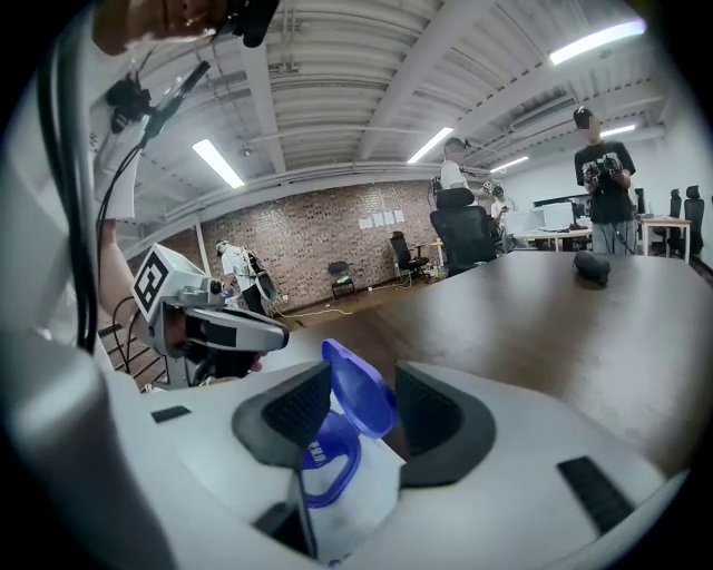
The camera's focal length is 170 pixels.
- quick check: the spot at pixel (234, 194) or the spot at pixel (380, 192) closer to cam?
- The spot at pixel (234, 194).
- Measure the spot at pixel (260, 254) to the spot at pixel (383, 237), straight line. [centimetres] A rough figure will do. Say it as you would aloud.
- Two hundred seventy-four centimetres.
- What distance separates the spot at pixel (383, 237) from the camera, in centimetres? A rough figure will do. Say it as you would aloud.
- Three hundred eighty-three centimetres.
